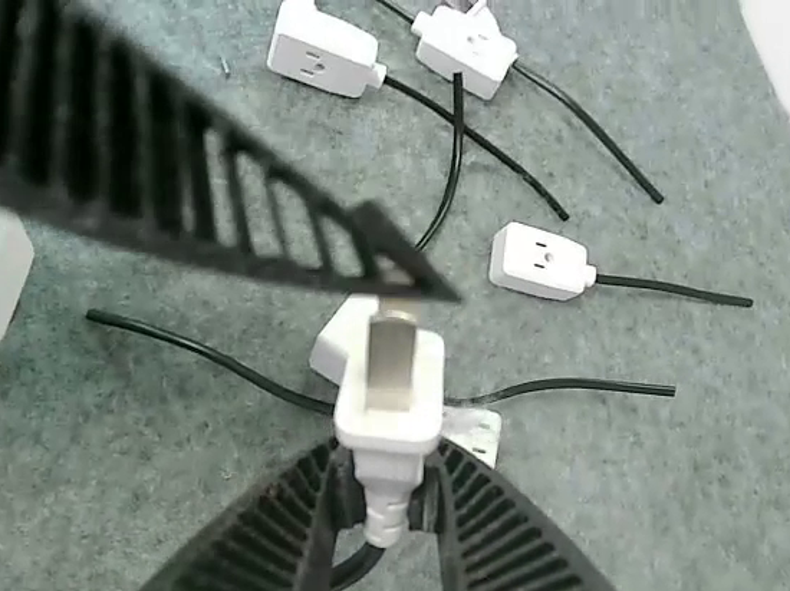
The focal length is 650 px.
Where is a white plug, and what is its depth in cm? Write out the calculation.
Pixel: (537, 261)
Edges: (492, 250), (595, 277)
Size in pixels = sqrt((595 - 492)**2 + (277 - 250)**2) = 106 px
True size ~ 5.9 cm
Distance from the camera = focal length * true size / size in pixels = 650 * 5.9 / 106 = 36.2 cm
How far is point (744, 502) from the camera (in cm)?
37.0
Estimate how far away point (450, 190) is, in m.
0.347
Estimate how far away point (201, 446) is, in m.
0.272
